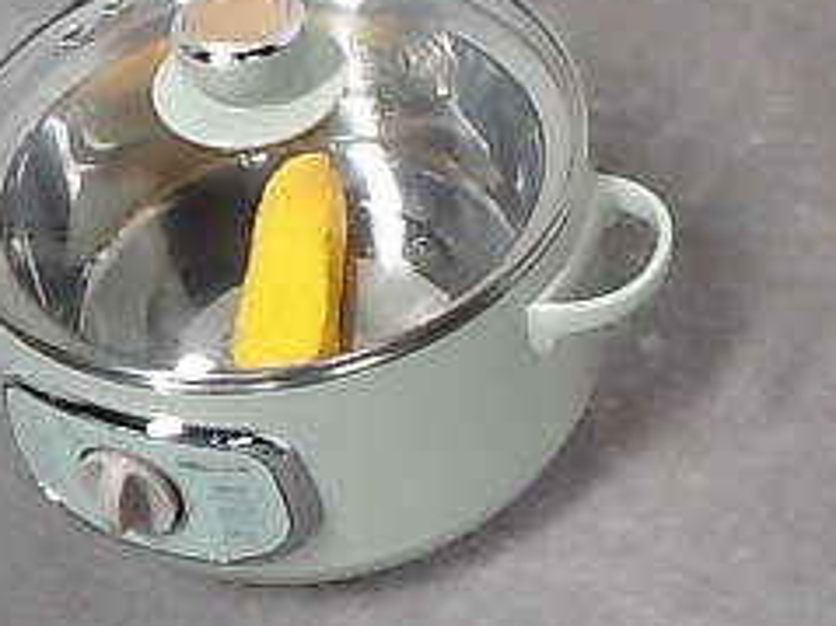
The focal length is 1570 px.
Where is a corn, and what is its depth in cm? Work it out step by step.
Location: (292, 264)
Edge pixels: (250, 260), (348, 260)
Span in pixels = 348 − 250 = 98 px
Real span ≈ 3.9 cm
Distance from the camera = focal length × real span ÷ span in pixels = 1570 × 3.9 ÷ 98 = 62.5 cm
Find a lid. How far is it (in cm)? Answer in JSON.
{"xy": [257, 138], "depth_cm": 53.6}
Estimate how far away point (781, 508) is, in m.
0.62
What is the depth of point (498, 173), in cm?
62.1
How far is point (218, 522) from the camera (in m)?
0.55
